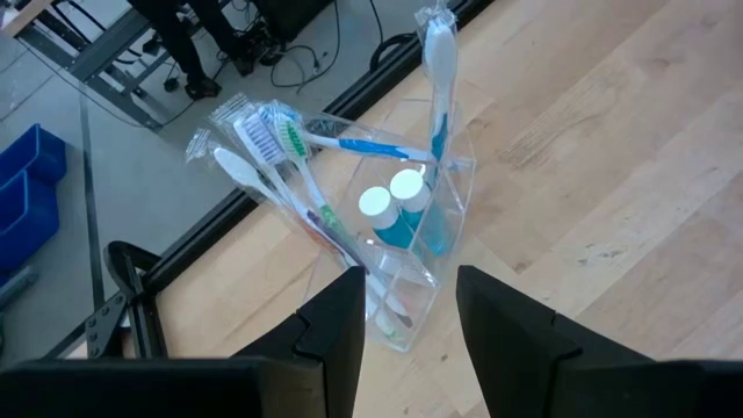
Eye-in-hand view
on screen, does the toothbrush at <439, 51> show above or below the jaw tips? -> above
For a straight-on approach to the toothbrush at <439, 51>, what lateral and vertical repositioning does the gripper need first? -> right 0.02 m, then up 0.07 m
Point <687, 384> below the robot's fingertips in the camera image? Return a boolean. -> true
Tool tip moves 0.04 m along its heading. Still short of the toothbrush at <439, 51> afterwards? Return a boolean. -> true
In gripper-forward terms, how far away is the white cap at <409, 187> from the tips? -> 0.13 m
